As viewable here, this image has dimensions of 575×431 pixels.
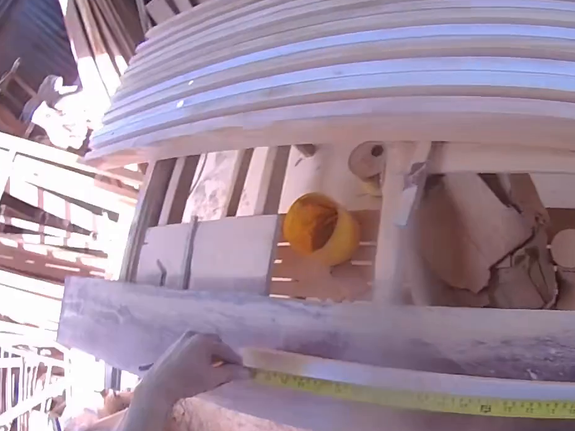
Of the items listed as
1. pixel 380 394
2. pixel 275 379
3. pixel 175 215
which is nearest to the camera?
pixel 380 394

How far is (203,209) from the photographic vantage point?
212.9 cm

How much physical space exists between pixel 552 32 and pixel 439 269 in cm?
61.5

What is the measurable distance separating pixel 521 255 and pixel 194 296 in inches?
29.59

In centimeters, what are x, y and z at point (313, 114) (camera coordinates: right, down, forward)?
(4.0, -18.4, 68.4)

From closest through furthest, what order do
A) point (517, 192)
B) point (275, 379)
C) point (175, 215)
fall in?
point (275, 379), point (517, 192), point (175, 215)

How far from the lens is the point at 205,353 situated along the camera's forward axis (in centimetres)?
45.6

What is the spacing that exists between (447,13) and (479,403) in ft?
2.044

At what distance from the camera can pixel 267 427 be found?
1.481 metres

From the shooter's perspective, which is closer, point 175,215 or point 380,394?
point 380,394

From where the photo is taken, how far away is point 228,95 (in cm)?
83.8

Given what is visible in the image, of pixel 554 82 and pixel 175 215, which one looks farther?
pixel 175 215

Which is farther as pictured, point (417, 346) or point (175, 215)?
point (175, 215)

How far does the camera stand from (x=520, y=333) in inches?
17.29

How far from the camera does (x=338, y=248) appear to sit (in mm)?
1013

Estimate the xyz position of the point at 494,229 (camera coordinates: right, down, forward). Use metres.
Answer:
(0.492, 0.025, 0.818)

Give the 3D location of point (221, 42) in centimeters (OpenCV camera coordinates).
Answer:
(-19.9, -44.8, 91.9)

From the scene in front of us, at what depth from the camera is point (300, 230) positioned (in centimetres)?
102.3

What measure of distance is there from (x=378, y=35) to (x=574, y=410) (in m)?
0.666

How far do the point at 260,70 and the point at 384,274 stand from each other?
20.09 inches

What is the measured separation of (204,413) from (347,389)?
1505mm

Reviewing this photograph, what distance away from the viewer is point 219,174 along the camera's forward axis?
2.203 m

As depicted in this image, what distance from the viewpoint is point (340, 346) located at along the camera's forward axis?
580 millimetres
